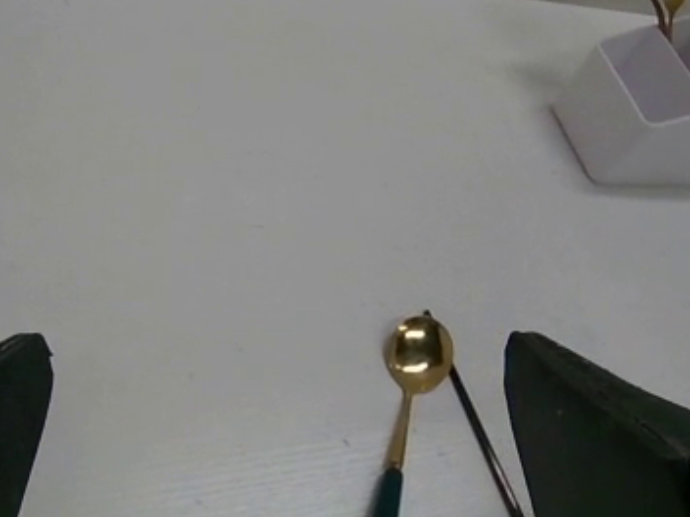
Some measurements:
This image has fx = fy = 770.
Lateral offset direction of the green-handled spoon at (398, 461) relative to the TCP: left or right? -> Right
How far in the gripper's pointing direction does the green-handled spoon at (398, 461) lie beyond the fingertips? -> Around 10.1 cm
